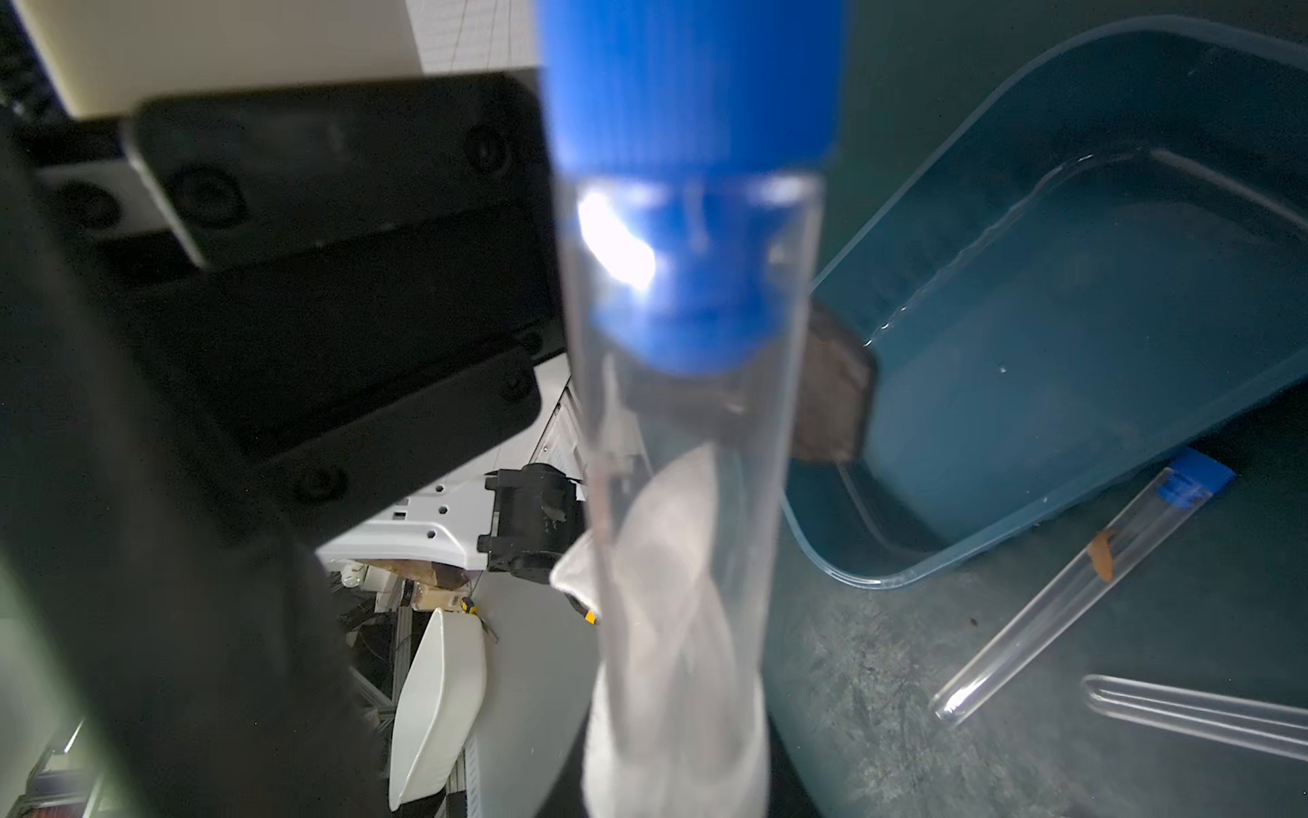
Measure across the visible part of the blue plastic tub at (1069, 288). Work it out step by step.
Physical size: about 16.6 cm
Edge pixels: (959, 129), (1148, 463)
Size in pixels = sqrt((1148 - 959)^2 + (463 - 129)^2) = 384 px
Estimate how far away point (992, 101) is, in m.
0.22
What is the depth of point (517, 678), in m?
0.58
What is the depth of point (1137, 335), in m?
0.21
